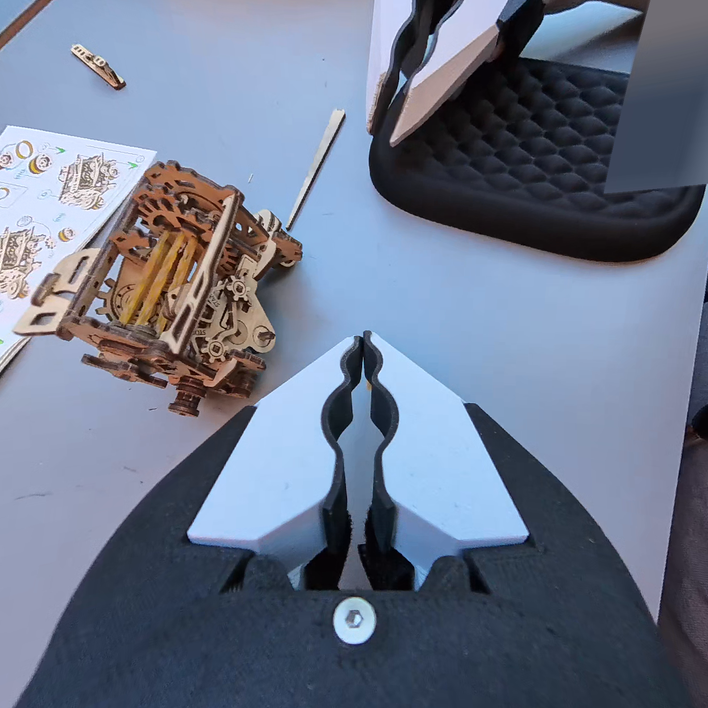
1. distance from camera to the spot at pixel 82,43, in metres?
The distance from the camera to the spot at pixel 82,43 is 0.341m.
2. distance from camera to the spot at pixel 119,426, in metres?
The distance from the camera to the spot at pixel 119,426 is 0.192m.
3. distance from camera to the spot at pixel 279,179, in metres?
The distance from the camera to the spot at pixel 279,179 is 0.247m.
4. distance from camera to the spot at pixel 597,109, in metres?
The distance from the camera to the spot at pixel 597,109 is 0.209m.
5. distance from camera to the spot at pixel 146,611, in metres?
The distance from the camera to the spot at pixel 146,611 is 0.054m.
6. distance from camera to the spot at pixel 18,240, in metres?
The distance from the camera to the spot at pixel 18,240 is 0.247m.
